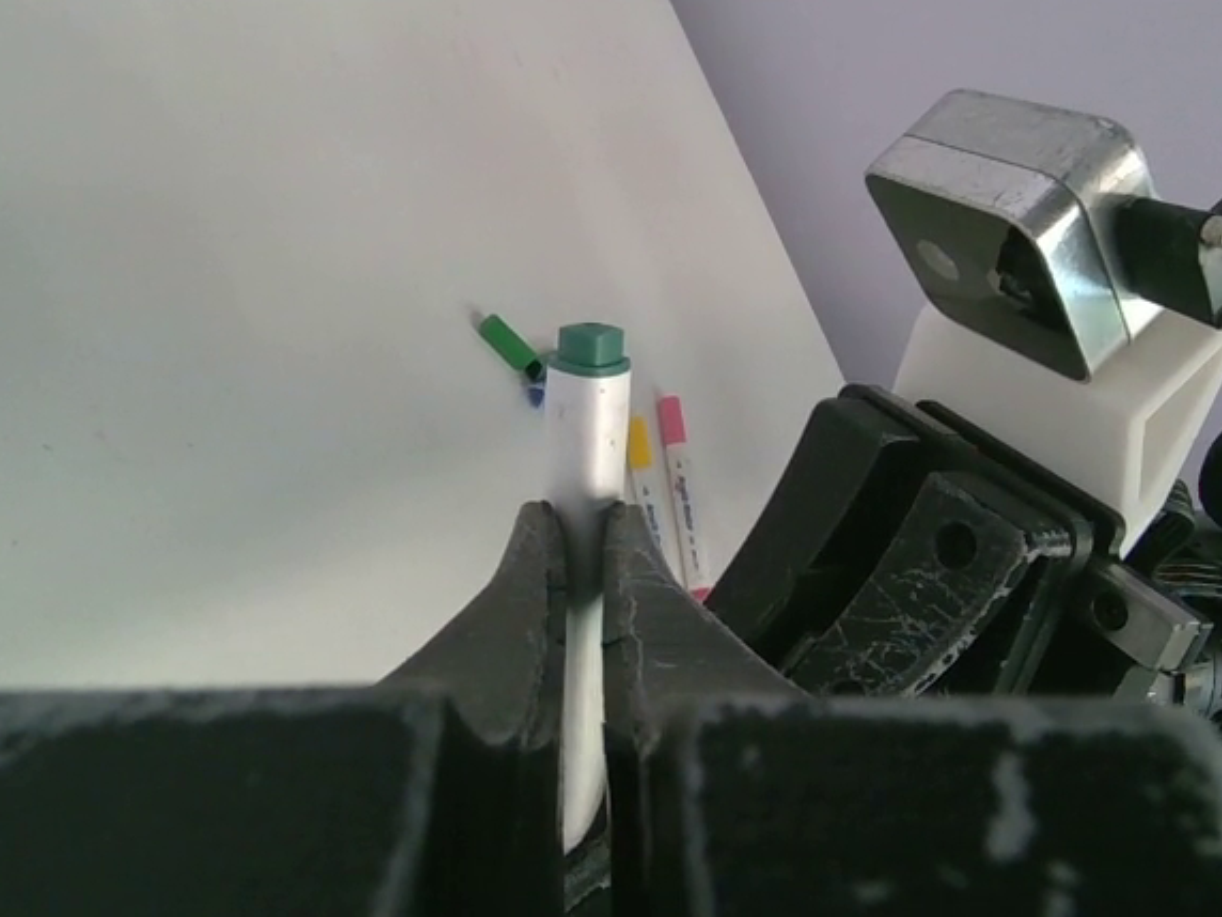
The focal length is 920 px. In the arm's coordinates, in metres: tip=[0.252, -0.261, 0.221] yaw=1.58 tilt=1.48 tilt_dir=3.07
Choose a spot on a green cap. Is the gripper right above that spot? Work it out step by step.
Green cap: at (592, 343)
Spot straight below the gripper: (94, 740)
Offset right in the picture ≈ -0.025 m (measured parallel to the ground, though from here the point appears right of the landing spot)
Offset up in the picture ≈ 0.010 m
Picture right, in the arm's axes = (cos(yaw), sin(yaw)) = (cos(1.58), sin(1.58)) = (-0.009, 1.000)
Picture up, in the arm's axes = (-sin(yaw), cos(yaw)) = (-1.000, -0.009)
Move = offset right × picture right + offset up × picture up = -0.025 × (-0.009, 1.000) + 0.010 × (-1.000, -0.009) = (-0.010, -0.025) m
Goal = tip + move = (0.252, -0.261) + (-0.010, -0.025) = (0.242, -0.286) m
Distance to move = √((-0.010)² + (-0.025)²) = 0.027 m
Lined up (within 0.02 m)? 0.027 ≥ 0.02, so no
